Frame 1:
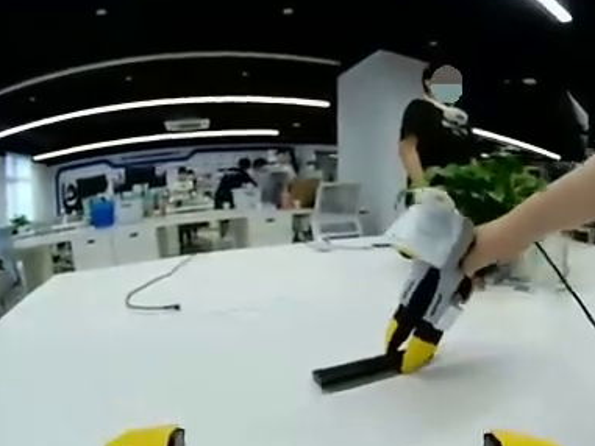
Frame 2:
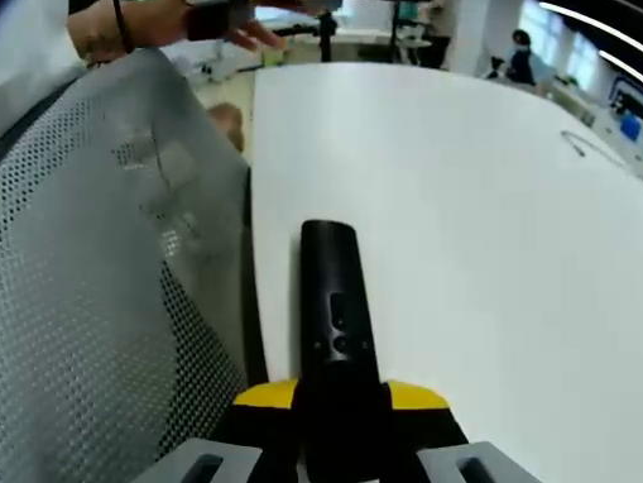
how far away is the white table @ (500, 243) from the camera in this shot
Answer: 180 millimeters
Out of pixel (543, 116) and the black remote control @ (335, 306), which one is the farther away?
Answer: Pixel (543, 116)
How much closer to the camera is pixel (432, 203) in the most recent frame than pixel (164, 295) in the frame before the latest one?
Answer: 477 millimeters
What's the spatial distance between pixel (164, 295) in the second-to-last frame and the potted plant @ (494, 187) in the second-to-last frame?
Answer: 789 millimeters
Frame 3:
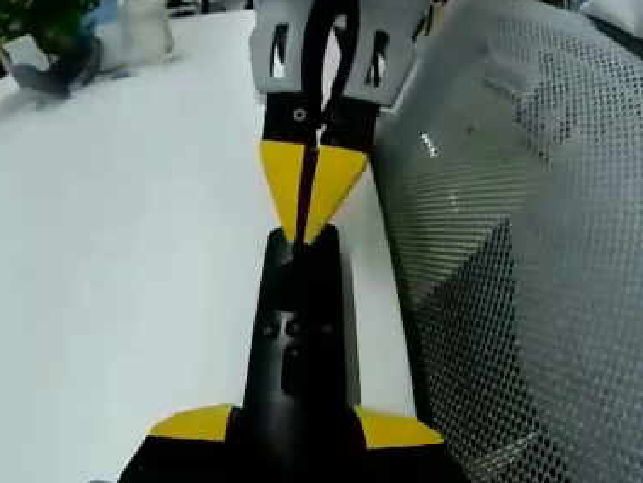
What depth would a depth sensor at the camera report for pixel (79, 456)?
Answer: 101 millimeters
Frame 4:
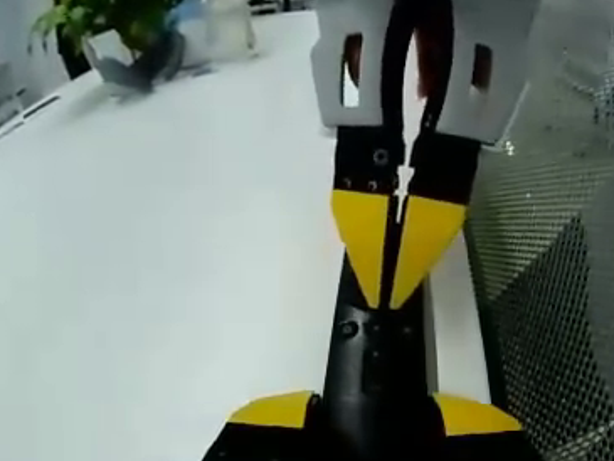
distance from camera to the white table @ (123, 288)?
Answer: 193 millimeters
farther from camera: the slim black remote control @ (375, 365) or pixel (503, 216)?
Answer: Pixel (503, 216)
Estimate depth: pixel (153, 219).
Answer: 242 millimeters
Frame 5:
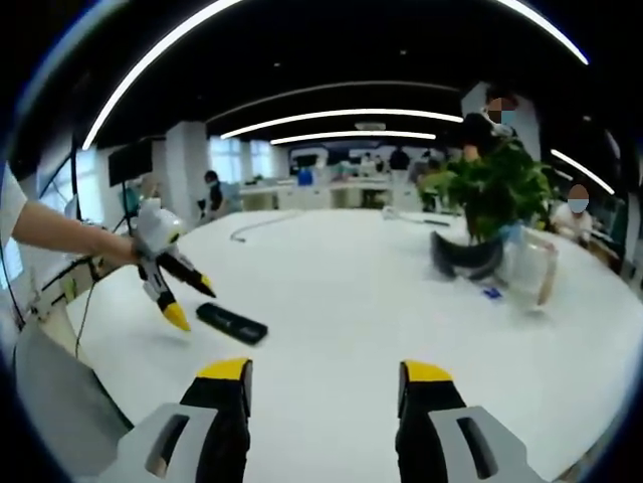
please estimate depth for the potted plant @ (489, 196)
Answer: 330 millimeters
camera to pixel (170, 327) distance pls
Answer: 293 millimeters
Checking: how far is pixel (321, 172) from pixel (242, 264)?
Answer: 3007 millimeters
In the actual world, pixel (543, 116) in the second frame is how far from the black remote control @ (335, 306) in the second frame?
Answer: 774 millimeters
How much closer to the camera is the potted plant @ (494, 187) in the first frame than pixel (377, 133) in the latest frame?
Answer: 3865 millimeters
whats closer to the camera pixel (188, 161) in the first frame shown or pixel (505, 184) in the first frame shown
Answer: Pixel (505, 184) in the first frame shown
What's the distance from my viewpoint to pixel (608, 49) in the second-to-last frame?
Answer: 129 millimeters
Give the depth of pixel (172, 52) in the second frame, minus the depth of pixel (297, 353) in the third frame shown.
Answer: 2282 millimeters
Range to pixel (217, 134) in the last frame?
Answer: 4066 millimeters
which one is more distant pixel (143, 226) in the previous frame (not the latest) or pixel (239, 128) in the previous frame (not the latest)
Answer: Pixel (239, 128) in the previous frame (not the latest)
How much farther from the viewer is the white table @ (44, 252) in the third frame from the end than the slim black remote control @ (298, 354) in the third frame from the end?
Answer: 58 millimeters
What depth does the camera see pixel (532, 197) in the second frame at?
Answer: 222 millimeters
